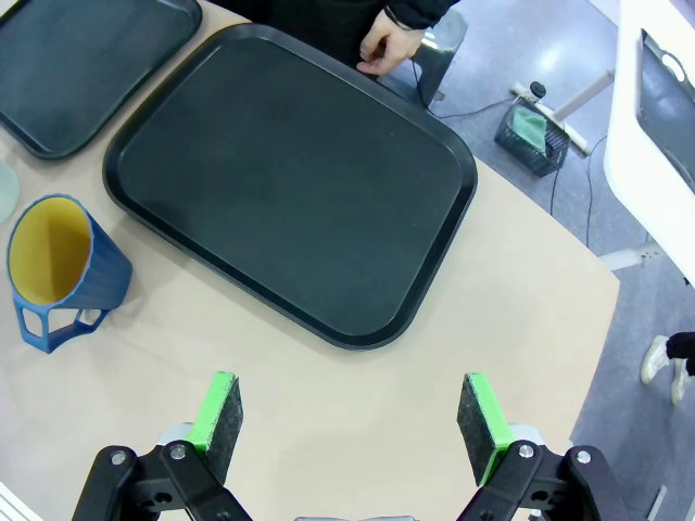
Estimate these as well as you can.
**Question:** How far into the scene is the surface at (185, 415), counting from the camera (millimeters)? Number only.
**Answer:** 314

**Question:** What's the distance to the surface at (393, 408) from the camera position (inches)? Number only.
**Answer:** 14.1

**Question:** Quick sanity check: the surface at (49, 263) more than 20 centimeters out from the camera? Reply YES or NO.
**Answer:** YES

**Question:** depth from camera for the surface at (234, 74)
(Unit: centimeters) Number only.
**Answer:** 38.1

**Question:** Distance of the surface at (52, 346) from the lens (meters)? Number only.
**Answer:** 0.223

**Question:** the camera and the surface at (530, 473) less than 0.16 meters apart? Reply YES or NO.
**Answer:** YES

